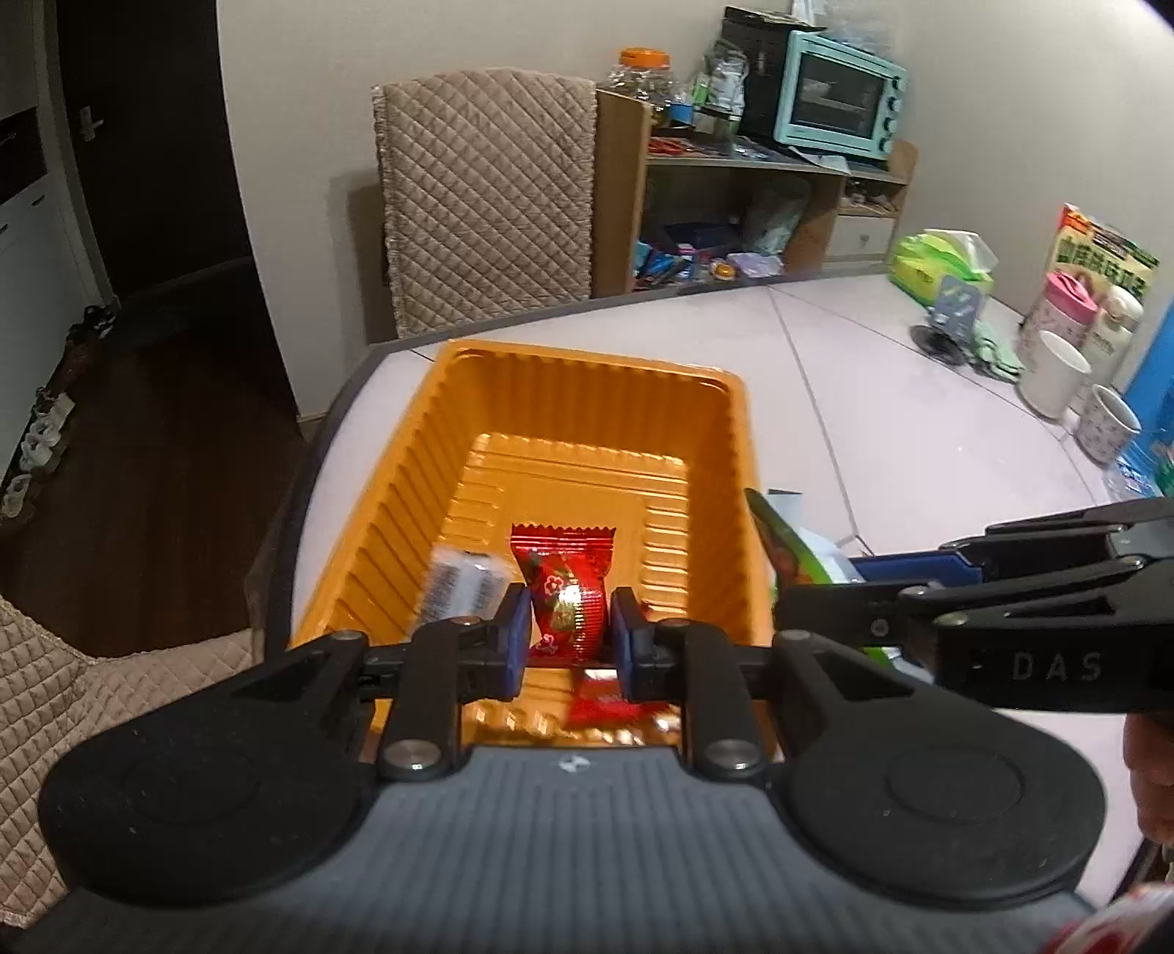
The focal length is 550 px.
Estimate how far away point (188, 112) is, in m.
1.56
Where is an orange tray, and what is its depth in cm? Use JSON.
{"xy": [511, 435], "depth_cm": 40.9}
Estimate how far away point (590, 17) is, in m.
0.94
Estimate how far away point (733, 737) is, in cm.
6.3
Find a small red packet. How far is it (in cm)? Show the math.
Location: (564, 564)
Endpoints: (557, 659), (563, 527)
Apparent size = √((563 - 557)² + (659 - 527)²) = 132 px
Real size ≈ 3.9 cm
Depth = focal length · real size / apparent size = 550 · 3.9 / 132 = 16.2 cm
